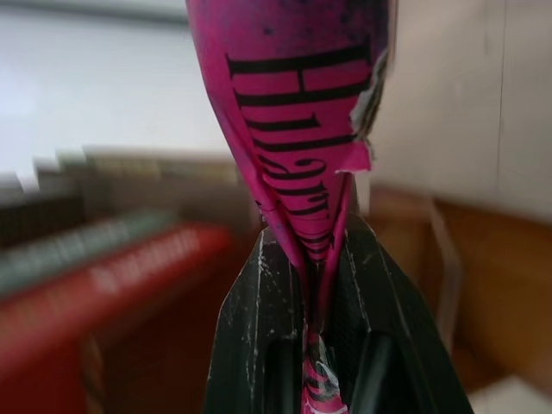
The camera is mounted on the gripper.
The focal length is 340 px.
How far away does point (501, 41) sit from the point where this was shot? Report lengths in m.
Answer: 0.324
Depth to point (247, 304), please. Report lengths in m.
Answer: 0.061
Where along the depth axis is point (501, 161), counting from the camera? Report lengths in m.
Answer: 0.340
